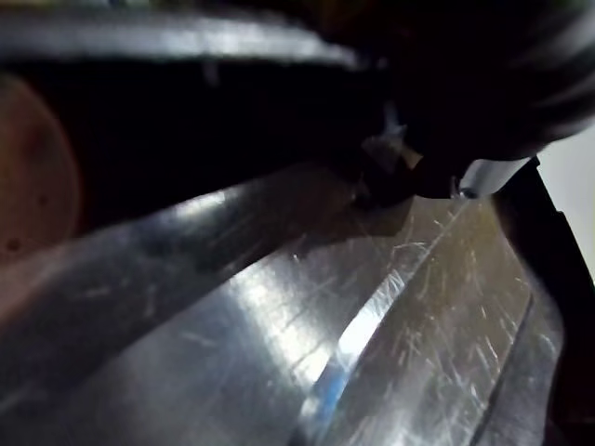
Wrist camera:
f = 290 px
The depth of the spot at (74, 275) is 5.8 cm.
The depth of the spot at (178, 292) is 6.7 cm.
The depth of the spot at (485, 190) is 7.2 cm.
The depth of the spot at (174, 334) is 6.5 cm.
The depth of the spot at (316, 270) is 9.7 cm.
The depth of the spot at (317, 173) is 9.3 cm.
